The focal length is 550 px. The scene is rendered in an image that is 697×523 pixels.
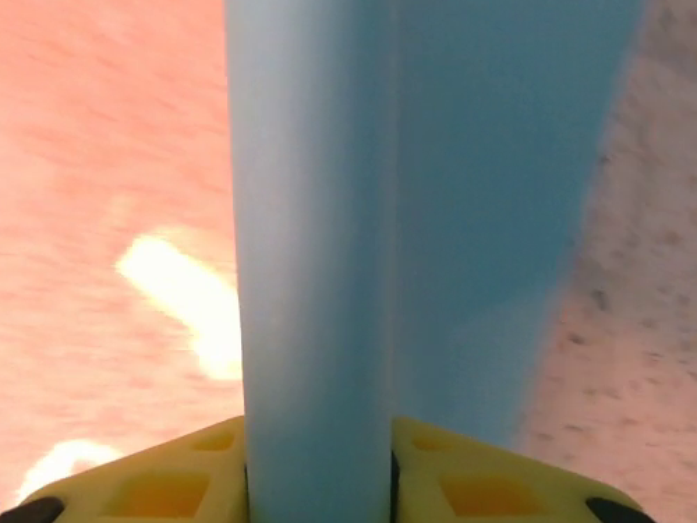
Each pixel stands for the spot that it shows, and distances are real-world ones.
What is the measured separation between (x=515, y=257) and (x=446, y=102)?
0.039 m

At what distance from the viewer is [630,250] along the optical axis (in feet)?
0.405

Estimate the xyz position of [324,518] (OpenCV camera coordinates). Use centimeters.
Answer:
(-0.3, 3.0, 6.5)

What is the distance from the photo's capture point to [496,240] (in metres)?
0.129

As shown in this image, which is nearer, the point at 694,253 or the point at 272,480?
the point at 272,480

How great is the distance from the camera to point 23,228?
6.59 inches

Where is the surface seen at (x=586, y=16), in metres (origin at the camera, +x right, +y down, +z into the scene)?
(0.050, -0.052, 0.116)

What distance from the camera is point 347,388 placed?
0.063m

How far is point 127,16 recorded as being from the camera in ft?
0.471

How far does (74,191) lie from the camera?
6.27 inches

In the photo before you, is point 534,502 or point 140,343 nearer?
point 534,502

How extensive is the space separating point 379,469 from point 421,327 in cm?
7.0

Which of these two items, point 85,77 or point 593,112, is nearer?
point 593,112

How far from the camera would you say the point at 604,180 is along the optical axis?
12.2cm

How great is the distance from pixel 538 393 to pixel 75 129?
0.480 ft

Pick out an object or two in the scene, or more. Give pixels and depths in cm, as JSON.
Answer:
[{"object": "paper", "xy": [325, 246], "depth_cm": 5.8}]

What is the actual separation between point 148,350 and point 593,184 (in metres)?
0.129

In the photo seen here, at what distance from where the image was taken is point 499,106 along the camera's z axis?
0.124m
